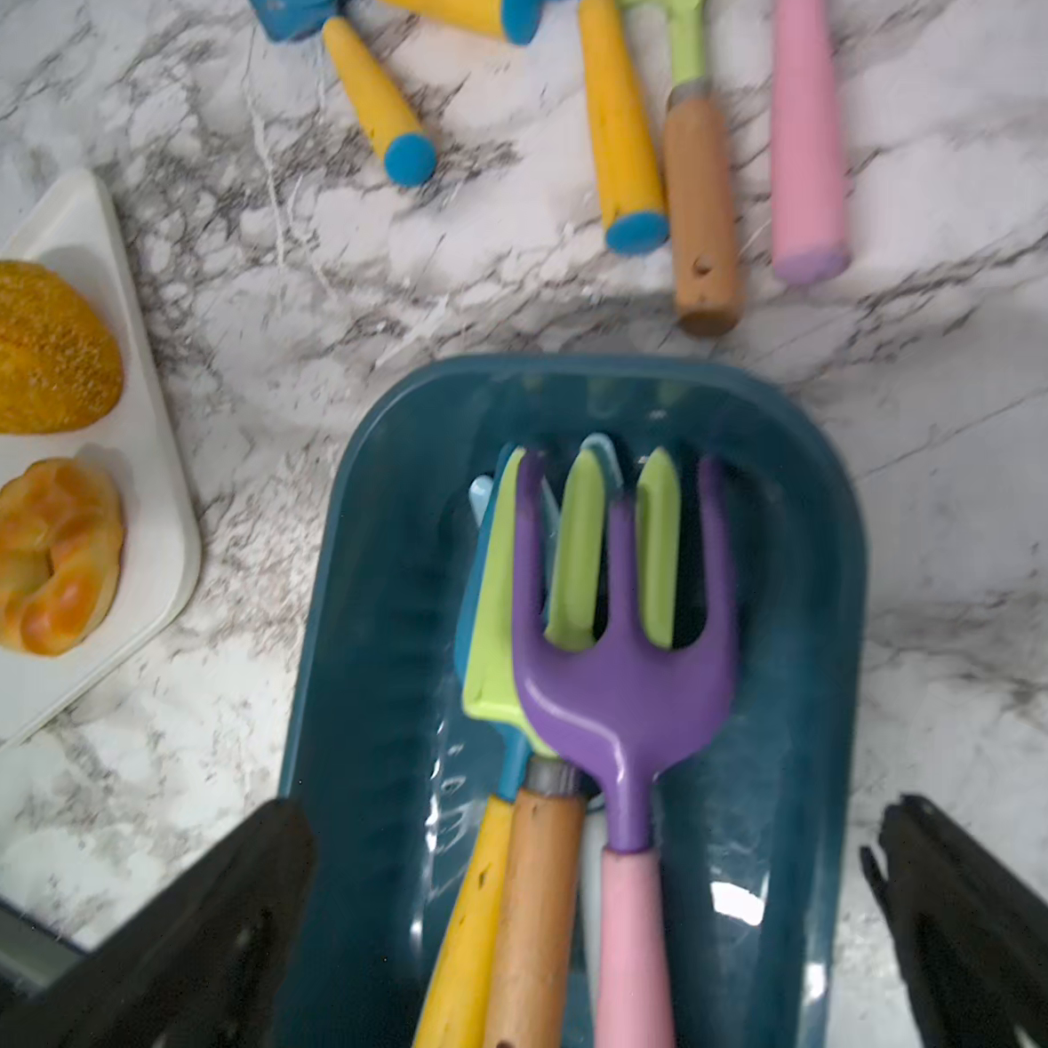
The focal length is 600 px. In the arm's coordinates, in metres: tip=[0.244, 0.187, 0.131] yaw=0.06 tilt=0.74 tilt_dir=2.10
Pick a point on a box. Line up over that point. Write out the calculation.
Box: at (363, 628)
Going straight down, the gripper lands at: (719, 733)
Gap right in the picture ≈ -0.122 m
Gap up in the picture ≈ 0.028 m
Picture right, in the arm's axes = (cos(yaw), sin(yaw)) = (cos(0.06), sin(0.06)) = (0.998, 0.060)
Picture up, in the arm's axes = (-sin(yaw), cos(yaw)) = (-0.060, 0.998)
Move = gap right × picture right + gap up × picture up = -0.122 × (0.998, 0.060) + 0.028 × (-0.060, 0.998) = (-0.123, 0.021) m
Target = tip + move = (0.244, 0.187) + (-0.123, 0.021) = (0.121, 0.208) m
Length of the move = √((-0.123)² + 0.021²) = 0.125 m
Lined up before the move (within 0.02 m)? 0.125 ≥ 0.02, so no
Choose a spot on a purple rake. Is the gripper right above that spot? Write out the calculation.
Purple rake: at (625, 684)
Going straight down, the gripper lands at: (719, 733)
Gap right in the picture ≈ -0.026 m
Gap up in the picture ≈ 0.015 m
Picture right, in the arm's axes = (cos(yaw), sin(yaw)) = (cos(0.06), sin(0.06)) = (0.998, 0.060)
Picture up, in the arm's axes = (-sin(yaw), cos(yaw)) = (-0.060, 0.998)
Move = gap right × picture right + gap up × picture up = -0.026 × (0.998, 0.060) + 0.015 × (-0.060, 0.998) = (-0.027, 0.013) m
Target = tip + move = (0.244, 0.187) + (-0.027, 0.013) = (0.217, 0.200) m
Length of the move = √((-0.027)² + 0.013²) = 0.030 m
Lined up (within 0.02 m)? 0.030 ≥ 0.02, so no
